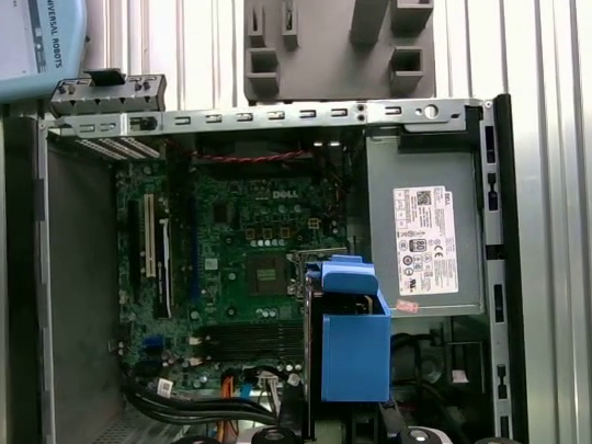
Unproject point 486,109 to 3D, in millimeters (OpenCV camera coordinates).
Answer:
(134, -80, 301)

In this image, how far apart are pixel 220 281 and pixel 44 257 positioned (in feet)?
0.589

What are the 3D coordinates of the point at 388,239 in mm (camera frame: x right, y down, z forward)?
(67, 13, 311)

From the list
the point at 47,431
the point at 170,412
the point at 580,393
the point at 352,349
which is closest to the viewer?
the point at 352,349

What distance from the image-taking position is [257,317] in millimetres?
452

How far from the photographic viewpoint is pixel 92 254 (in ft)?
1.357

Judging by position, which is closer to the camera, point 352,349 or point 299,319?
point 352,349

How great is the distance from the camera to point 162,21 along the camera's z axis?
0.492 meters

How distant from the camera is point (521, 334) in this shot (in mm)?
289

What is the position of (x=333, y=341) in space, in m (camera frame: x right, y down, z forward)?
(0.011, 0.034, 0.121)

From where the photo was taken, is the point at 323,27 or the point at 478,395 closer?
the point at 478,395

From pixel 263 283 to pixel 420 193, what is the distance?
206 millimetres

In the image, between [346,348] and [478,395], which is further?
[478,395]

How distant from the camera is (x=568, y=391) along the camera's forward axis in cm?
44.9

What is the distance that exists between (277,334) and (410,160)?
0.233m

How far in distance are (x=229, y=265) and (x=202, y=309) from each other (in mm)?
54

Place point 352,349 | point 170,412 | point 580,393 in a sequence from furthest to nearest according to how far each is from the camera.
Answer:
point 580,393 → point 170,412 → point 352,349

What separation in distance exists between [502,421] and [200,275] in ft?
1.007

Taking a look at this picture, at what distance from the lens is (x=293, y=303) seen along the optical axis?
45.0 centimetres

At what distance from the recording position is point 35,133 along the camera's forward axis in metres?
0.318

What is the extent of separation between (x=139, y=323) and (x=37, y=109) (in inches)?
10.56

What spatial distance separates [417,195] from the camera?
0.311 meters

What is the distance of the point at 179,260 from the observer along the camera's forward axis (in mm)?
406
